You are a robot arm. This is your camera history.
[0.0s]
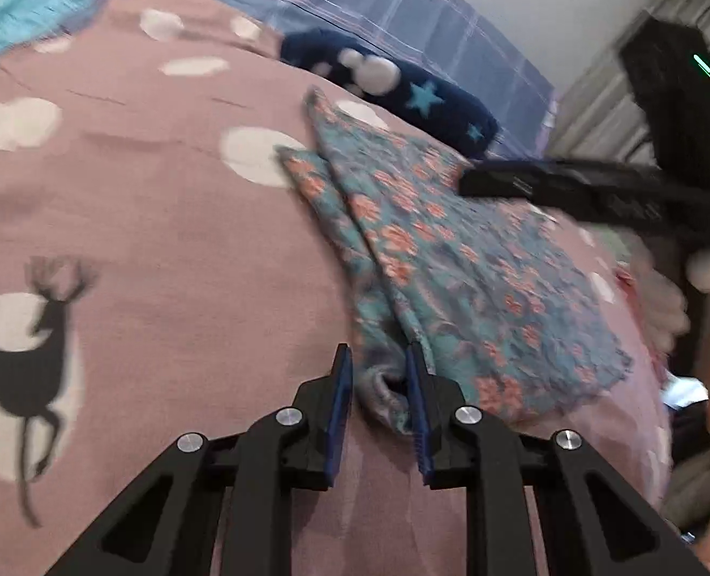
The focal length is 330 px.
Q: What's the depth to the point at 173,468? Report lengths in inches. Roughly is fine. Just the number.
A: 2
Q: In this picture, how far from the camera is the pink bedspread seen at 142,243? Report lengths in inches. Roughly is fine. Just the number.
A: 4
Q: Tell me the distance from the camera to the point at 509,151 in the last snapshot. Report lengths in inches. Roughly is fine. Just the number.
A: 46
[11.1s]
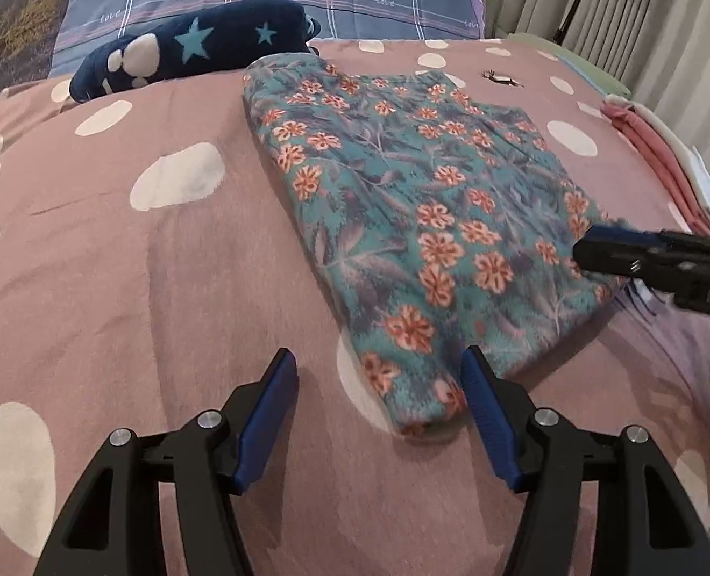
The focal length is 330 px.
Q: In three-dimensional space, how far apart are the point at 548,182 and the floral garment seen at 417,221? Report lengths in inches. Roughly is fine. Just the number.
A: 5
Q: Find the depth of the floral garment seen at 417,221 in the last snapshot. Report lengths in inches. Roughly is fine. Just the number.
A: 6
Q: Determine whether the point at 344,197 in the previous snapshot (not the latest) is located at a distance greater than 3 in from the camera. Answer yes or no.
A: yes
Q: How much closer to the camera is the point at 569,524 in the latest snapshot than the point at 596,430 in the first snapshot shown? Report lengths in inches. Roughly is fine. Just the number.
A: 6
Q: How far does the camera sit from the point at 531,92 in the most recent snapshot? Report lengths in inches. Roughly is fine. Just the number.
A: 15
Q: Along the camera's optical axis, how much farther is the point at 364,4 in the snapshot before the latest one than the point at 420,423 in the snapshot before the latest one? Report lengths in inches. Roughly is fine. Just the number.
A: 26
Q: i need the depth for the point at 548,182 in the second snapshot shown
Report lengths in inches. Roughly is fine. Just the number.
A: 8
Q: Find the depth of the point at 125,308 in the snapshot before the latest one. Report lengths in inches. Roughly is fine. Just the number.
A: 4
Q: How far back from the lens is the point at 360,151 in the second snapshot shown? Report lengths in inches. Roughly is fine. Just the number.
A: 7
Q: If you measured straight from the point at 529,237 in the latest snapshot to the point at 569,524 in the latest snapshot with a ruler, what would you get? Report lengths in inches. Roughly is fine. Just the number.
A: 6
